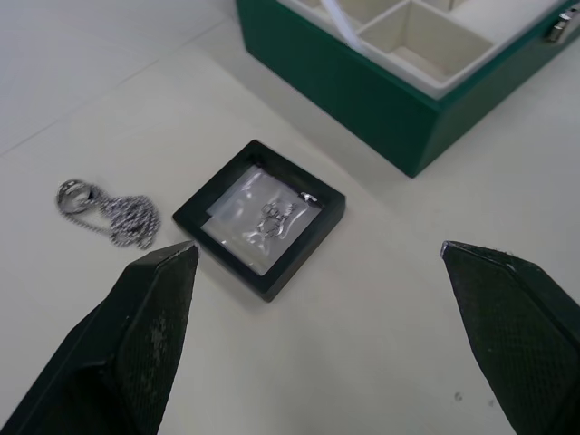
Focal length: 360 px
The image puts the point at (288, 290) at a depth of 19.1 cm.
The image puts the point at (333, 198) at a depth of 19.5 cm.
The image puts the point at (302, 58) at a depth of 22.4 cm.
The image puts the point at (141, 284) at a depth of 6.9 cm.
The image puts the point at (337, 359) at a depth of 17.2 cm.
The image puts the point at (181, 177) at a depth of 23.2 cm.
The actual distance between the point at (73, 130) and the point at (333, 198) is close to 20.0 cm.
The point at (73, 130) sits 26.1 cm from the camera.
